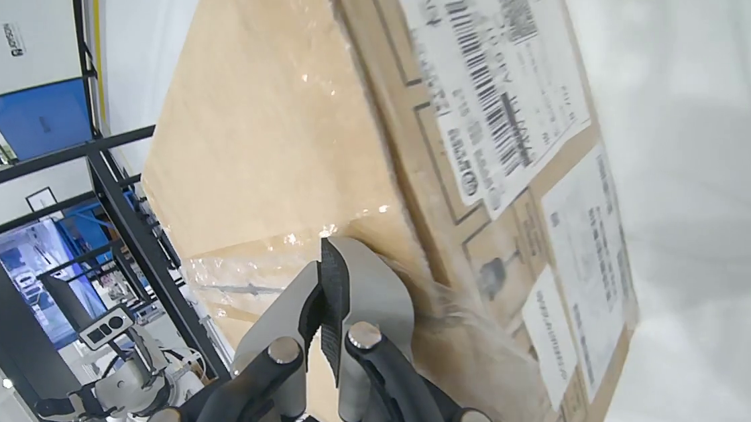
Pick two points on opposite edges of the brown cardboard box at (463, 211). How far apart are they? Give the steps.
Physical span ≈ 27.9 cm
Edge pixels: (167, 97), (628, 275)
Span in the image = √((628 - 167)² + (275 - 97)²) = 494 px
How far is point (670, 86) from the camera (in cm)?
13.8
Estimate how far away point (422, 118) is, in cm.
8.4
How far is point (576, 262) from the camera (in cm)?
13.6
